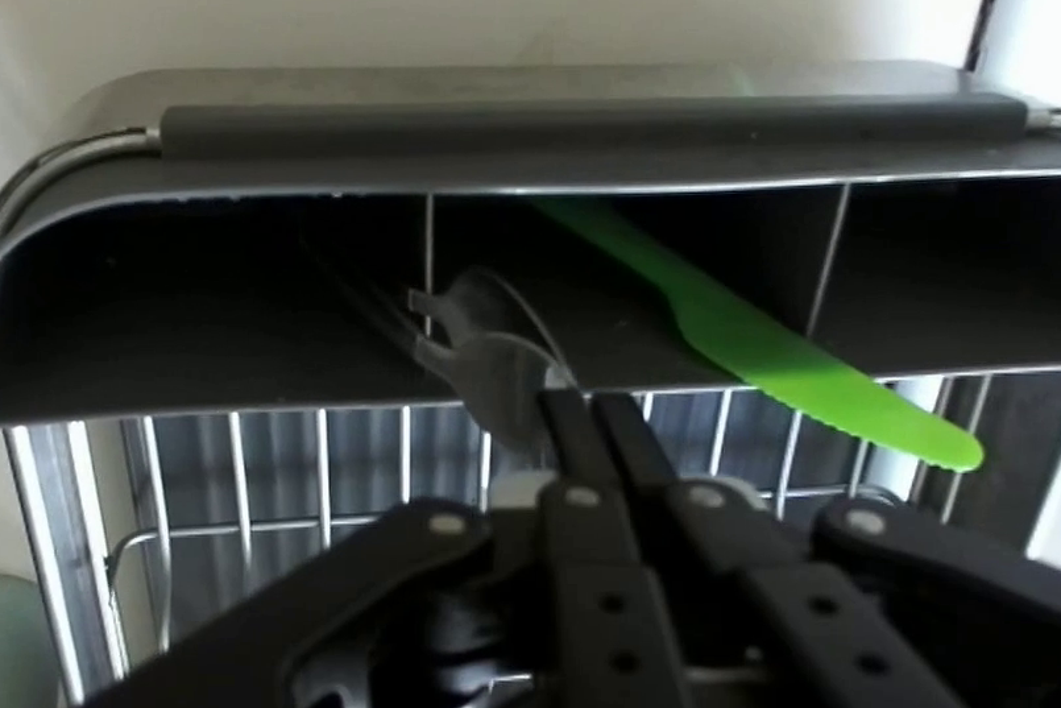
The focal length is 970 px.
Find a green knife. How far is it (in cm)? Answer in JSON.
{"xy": [779, 364], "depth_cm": 23.4}
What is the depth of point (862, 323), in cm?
25.2
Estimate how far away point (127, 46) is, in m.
0.330
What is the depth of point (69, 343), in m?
0.233
